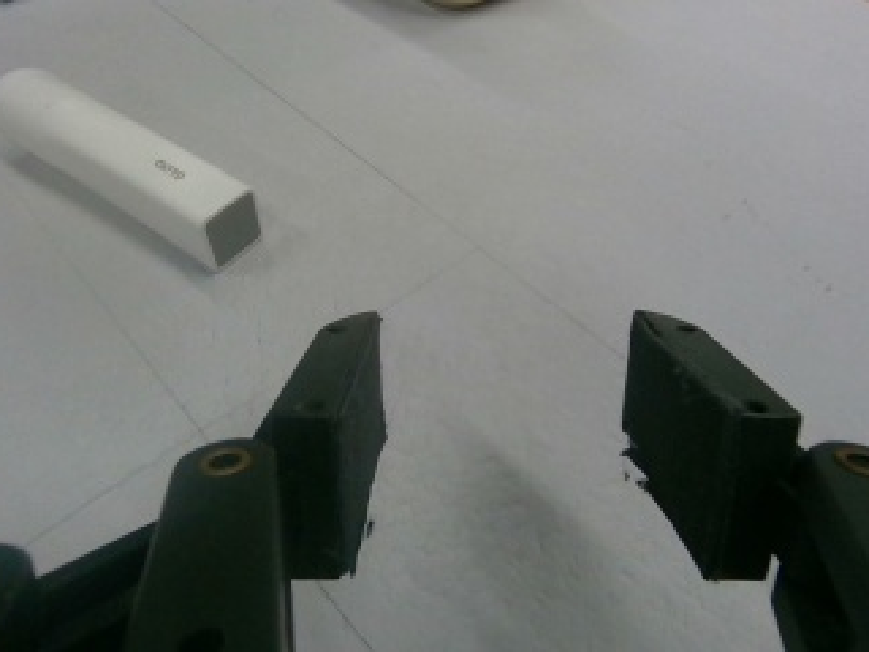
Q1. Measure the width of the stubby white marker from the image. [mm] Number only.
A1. 23

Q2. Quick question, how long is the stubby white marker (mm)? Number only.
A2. 89

